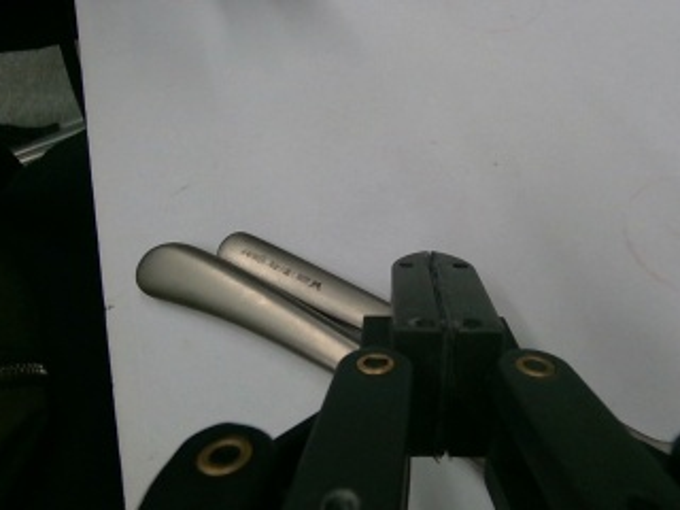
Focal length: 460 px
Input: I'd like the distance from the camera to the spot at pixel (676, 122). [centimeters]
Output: 13.7 cm
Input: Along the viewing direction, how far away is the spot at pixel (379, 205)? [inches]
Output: 5.8 in
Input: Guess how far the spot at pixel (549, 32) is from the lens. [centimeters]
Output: 16.7 cm
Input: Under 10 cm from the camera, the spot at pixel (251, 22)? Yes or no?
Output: no
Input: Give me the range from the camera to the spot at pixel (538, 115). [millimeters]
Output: 150 mm
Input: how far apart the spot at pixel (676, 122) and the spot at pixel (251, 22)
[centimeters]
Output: 17.2 cm
